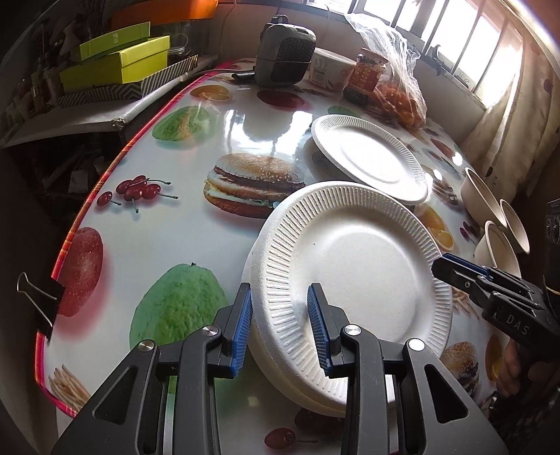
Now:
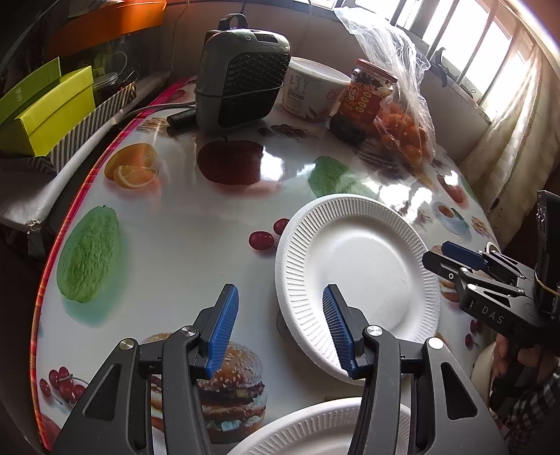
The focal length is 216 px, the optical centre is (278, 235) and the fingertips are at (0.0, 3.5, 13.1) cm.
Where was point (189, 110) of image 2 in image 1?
[247, 73]
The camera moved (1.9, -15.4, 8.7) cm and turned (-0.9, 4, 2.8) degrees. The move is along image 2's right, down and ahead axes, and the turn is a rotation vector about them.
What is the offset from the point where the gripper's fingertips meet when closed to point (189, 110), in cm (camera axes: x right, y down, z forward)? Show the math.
Match in image 1: (247, 73)
Lens distortion: too large to triangulate
Depth by eye ≈ 23.5 cm
Right of the camera ≈ -11.9 cm
Down from the camera ≈ -16.6 cm
Offset = (right, down, depth) − fingertips = (-11.9, -16.6, 23.5) − (0.0, 3.5, 13.1) = (-11.9, -20.1, 10.4) cm
Between the fingers? no
